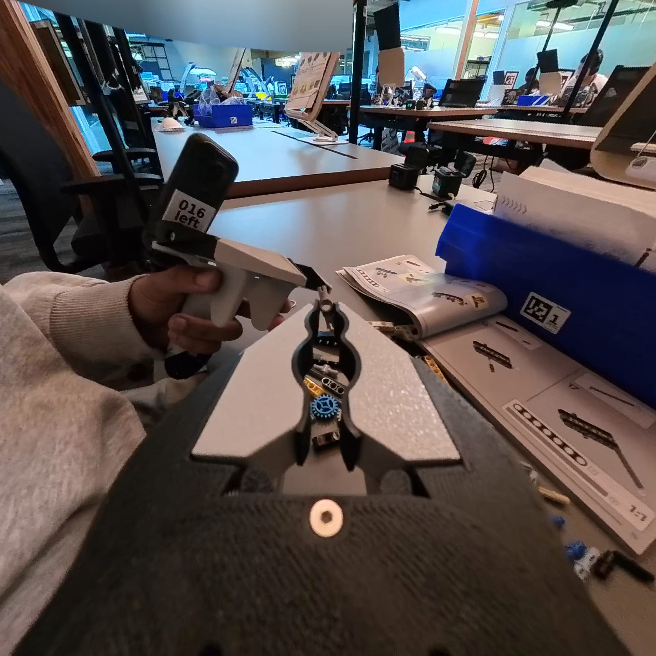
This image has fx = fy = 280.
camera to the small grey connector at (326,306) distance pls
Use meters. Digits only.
0.145
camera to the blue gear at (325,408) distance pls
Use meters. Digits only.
0.224
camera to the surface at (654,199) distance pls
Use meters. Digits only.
0.202
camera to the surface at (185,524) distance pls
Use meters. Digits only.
0.049
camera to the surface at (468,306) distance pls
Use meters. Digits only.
0.292
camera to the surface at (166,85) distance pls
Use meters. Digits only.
4.266
